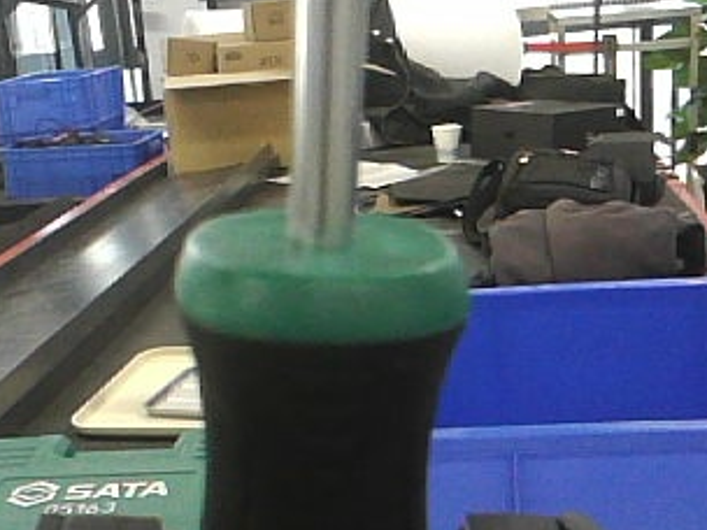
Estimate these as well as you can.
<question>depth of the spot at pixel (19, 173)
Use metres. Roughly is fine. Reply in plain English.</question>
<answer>It's roughly 3.2 meters from the lens.</answer>
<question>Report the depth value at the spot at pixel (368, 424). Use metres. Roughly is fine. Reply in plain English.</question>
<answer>The camera is 0.1 meters from the spot at pixel (368, 424).</answer>
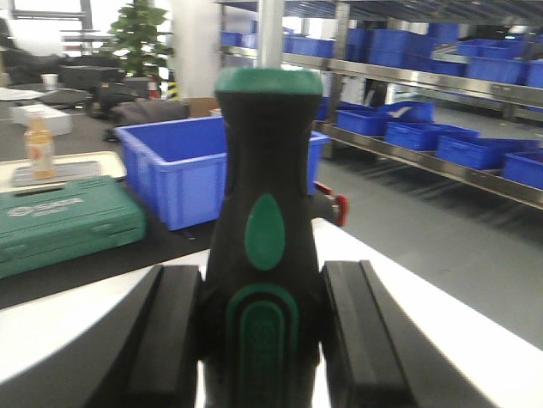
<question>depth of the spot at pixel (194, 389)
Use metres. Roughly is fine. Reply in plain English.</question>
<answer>It's roughly 0.1 meters from the lens.</answer>
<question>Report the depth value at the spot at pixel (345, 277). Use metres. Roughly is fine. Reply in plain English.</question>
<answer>The camera is 0.1 meters from the spot at pixel (345, 277).</answer>
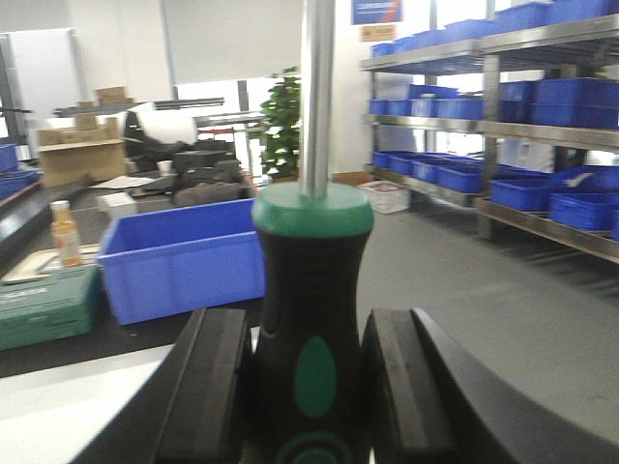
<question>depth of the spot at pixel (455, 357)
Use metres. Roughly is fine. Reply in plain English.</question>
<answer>It's roughly 0.1 meters from the lens.</answer>
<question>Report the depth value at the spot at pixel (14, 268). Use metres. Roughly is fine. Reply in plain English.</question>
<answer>The camera is 1.5 meters from the spot at pixel (14, 268).</answer>
